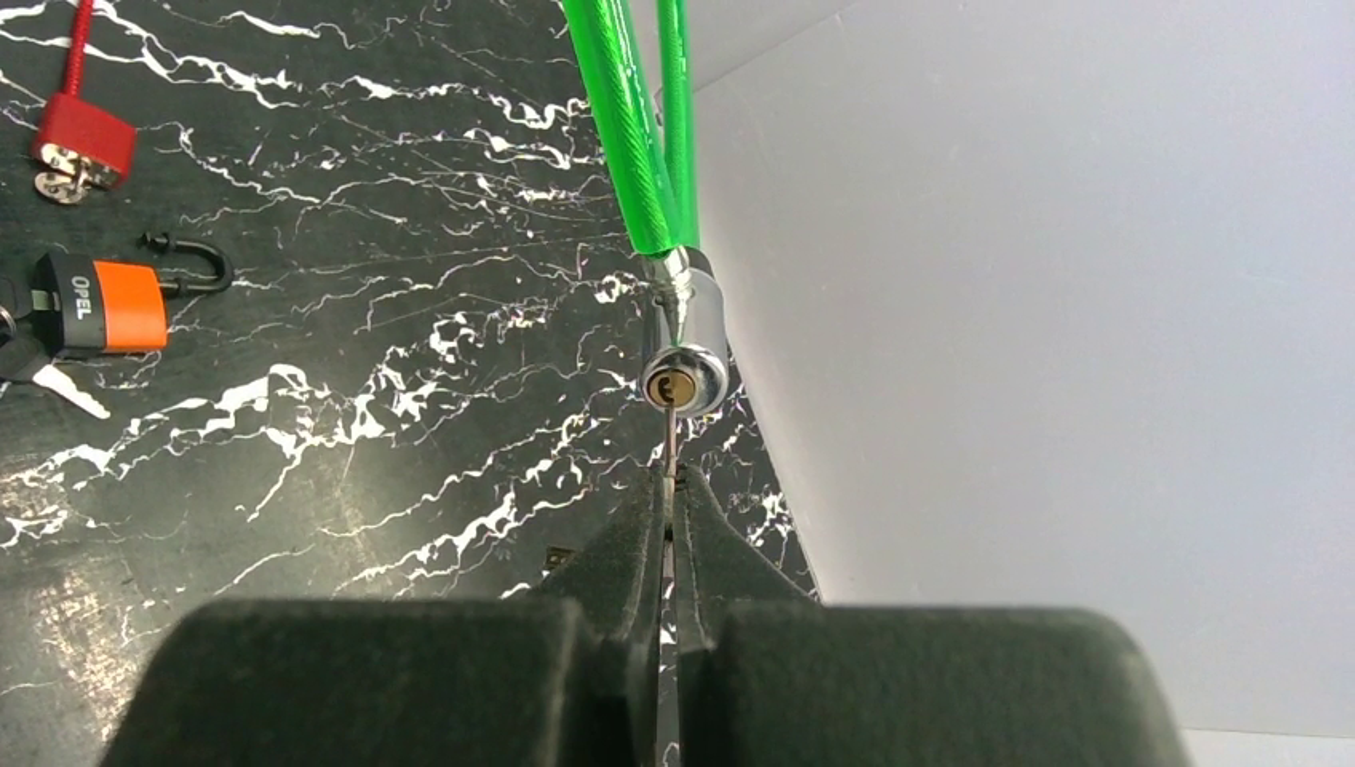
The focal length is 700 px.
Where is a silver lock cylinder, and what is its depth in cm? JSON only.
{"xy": [684, 376], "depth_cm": 16.2}
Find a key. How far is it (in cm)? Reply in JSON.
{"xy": [26, 363], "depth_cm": 30.5}
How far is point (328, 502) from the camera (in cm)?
40.0
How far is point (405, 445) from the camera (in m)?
0.45
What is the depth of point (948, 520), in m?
0.76
